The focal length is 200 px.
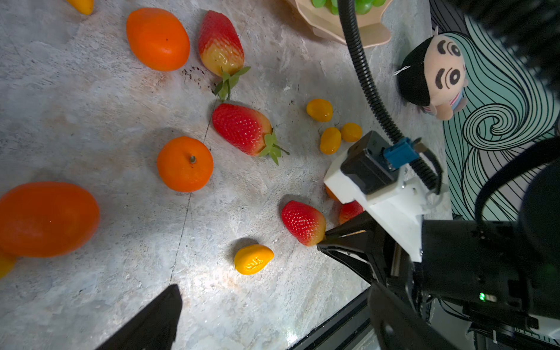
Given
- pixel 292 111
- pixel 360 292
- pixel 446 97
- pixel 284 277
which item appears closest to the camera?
pixel 284 277

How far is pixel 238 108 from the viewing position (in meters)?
0.185

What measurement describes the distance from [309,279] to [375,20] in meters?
0.341

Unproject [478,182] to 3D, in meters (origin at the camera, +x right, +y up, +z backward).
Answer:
(0.536, -0.018, -0.552)

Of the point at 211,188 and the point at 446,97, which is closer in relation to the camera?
the point at 211,188

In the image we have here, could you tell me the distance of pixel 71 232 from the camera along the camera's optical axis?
0.369 ft

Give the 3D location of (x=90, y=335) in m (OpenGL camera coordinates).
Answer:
(-0.133, -0.105, -0.134)

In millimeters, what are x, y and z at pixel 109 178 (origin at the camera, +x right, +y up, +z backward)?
(-126, -2, -145)

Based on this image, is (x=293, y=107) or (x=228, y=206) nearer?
(x=228, y=206)

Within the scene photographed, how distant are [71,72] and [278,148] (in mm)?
167

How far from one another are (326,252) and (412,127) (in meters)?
0.353

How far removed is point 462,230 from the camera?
16.5 centimetres

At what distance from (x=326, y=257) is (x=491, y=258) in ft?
0.524

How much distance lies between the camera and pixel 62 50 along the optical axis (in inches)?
5.31

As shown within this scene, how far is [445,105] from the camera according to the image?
15.52 inches

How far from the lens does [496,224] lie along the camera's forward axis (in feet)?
0.514

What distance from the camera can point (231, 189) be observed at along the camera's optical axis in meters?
0.199

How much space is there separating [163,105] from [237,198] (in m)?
0.101

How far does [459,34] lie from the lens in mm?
551

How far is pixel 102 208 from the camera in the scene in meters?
0.142

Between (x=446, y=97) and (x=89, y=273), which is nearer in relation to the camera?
(x=89, y=273)

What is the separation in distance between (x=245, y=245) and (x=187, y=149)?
0.106 metres

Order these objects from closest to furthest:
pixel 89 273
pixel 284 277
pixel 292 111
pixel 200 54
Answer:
pixel 89 273
pixel 200 54
pixel 284 277
pixel 292 111
